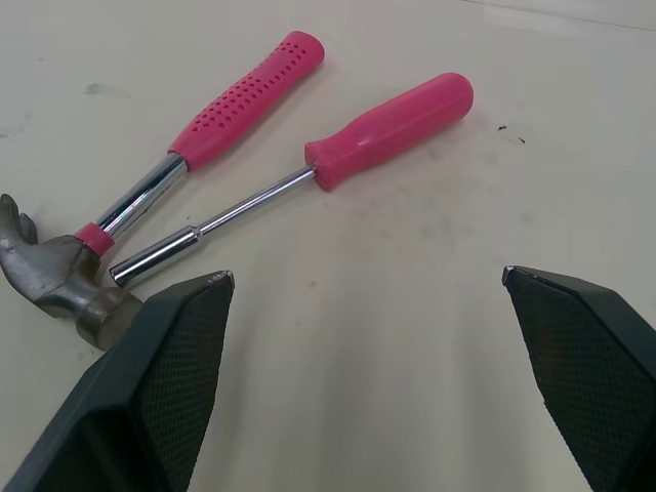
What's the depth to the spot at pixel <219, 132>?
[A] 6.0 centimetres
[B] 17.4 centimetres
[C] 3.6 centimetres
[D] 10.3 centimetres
[B] 17.4 centimetres
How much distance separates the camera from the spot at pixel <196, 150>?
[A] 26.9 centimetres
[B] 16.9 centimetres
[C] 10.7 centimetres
[B] 16.9 centimetres
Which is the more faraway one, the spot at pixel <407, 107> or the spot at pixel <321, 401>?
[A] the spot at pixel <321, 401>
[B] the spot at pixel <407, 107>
[B] the spot at pixel <407, 107>
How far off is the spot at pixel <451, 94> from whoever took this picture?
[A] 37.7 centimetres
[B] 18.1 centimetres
[B] 18.1 centimetres
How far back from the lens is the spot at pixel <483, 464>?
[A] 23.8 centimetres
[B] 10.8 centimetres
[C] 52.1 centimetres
[B] 10.8 centimetres
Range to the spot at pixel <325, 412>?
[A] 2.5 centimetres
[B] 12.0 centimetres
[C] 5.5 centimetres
[B] 12.0 centimetres
